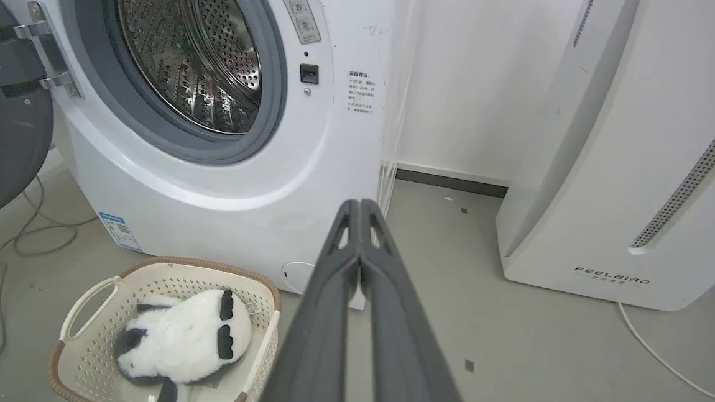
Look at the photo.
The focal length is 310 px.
camera range gap the surface at x=501, y=105 over the surface at x=542, y=397	25.9 centimeters
the toy seen at x=187, y=336 depth	47.4 centimeters
farthest of the surface at x=444, y=91 and the surface at x=263, y=363	The surface at x=444, y=91
the surface at x=442, y=238 depth (from camera)	84.5 centimeters
viewer distance to the surface at x=78, y=348	44.0 centimeters
spatial distance the surface at x=501, y=105 to the toy seen at x=187, y=336	86.4 centimeters
